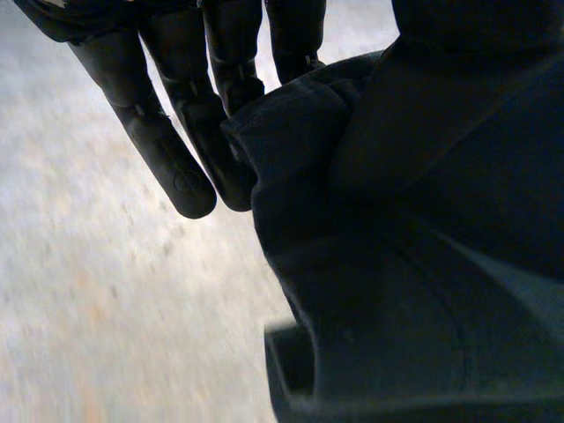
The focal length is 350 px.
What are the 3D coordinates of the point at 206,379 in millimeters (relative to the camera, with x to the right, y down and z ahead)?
(-104, 227, 472)

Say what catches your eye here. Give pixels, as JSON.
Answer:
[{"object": "garment", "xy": [414, 308]}]

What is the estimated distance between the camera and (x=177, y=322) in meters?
0.510

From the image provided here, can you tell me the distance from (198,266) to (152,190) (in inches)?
7.20

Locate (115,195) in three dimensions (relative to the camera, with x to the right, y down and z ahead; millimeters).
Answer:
(-307, -35, 630)

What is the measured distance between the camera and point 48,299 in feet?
1.701

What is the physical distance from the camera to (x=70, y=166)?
661 millimetres

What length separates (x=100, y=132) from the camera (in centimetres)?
71.3

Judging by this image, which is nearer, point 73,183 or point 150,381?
point 150,381

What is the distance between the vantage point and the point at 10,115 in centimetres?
72.4

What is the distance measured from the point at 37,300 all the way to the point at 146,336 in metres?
0.181

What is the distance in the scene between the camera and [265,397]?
0.467 metres

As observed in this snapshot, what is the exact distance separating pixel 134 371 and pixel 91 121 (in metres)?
0.530

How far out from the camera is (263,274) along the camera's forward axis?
558 mm

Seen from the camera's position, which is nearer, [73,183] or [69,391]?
[69,391]

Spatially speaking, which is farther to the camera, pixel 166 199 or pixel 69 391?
pixel 166 199

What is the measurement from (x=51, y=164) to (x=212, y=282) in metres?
0.409

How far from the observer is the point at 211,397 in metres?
0.461
